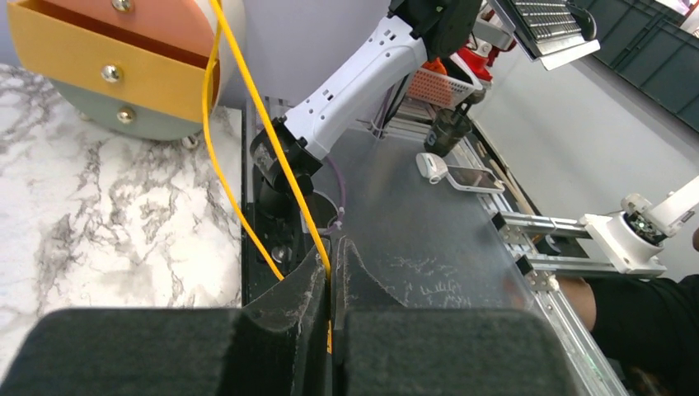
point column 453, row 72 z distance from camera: 101.1 cm
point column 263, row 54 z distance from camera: 68.7 cm
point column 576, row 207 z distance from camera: 218.0 cm
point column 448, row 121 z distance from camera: 79.2 cm
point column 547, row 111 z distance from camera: 236.7 cm
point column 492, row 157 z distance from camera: 279.4 cm
